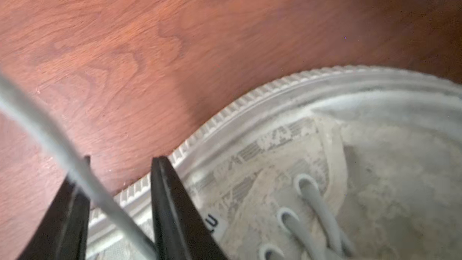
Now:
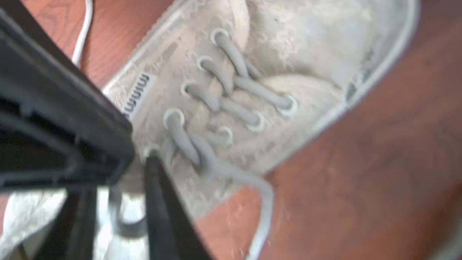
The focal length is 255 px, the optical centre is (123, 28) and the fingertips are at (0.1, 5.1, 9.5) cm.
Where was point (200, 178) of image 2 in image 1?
out of view
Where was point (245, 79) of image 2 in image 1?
[339, 255]
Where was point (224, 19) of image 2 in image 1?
[313, 165]
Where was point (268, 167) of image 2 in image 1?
out of view
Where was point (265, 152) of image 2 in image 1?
out of view
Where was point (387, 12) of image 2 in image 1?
out of view
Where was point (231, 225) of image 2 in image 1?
out of view
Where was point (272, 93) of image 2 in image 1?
out of view
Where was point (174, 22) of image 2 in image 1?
[248, 149]
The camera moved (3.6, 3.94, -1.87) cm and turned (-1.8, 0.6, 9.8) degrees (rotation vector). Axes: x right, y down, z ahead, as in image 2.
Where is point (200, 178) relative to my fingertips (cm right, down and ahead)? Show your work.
Same point in image 1: out of view, so can't triangulate
Depth ≈ 10.6 cm
Right of the camera ≈ 3.2 cm
Down from the camera ≈ 5.8 cm
Offset = (right, down, depth) − fingertips = (3.2, 5.8, 10.6) − (0.1, 5.1, 9.5) = (3.1, 0.7, 1.1) cm
Between the fingers? maybe
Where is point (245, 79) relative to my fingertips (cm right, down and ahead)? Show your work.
Same point in image 1: (339, 255)
Lens distortion: small, but non-square pixels can throw off triangulation
Depth ≈ 11.6 cm
Right of the camera ≈ 5.6 cm
Down from the camera ≈ 2.1 cm
Offset = (right, down, depth) − fingertips = (5.6, 2.1, 11.6) − (0.1, 5.1, 9.5) = (5.5, -3.0, 2.1) cm
Between the fingers? no
